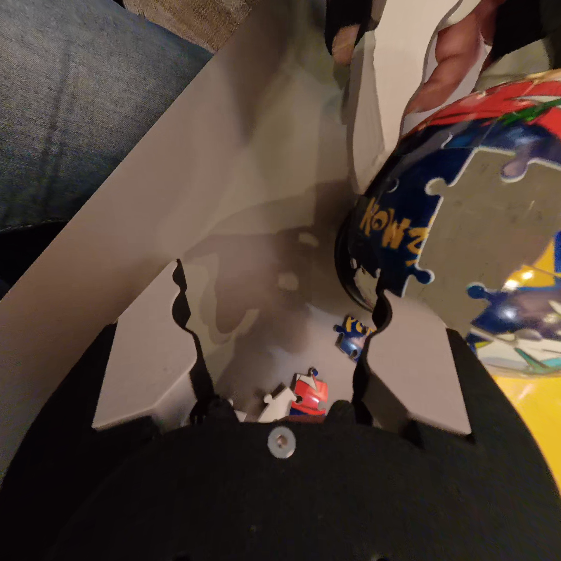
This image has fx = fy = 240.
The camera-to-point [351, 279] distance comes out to 174 mm.
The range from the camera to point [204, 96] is 162 mm.
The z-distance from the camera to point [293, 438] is 51 mm.
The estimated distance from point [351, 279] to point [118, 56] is 264 mm.
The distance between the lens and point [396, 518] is 40 mm.
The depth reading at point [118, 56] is 195 mm.
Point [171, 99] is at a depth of 218 mm.
